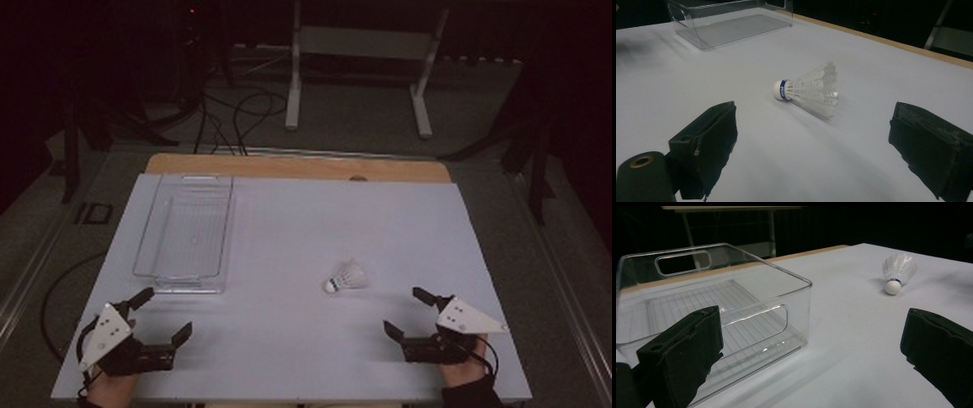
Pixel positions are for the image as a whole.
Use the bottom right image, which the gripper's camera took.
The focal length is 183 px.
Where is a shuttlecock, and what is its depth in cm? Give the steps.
Location: (897, 272)
Endpoints: (884, 263), (907, 281)
Size in the image = √((907 - 884)² + (281 - 263)²) = 29 px
True size ≈ 5.5 cm
Distance from the camera = focal length · true size / size in the image = 183 · 5.5 / 29 = 34.7 cm
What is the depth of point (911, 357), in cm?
7.9
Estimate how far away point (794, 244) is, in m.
1.75
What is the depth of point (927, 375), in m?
0.07
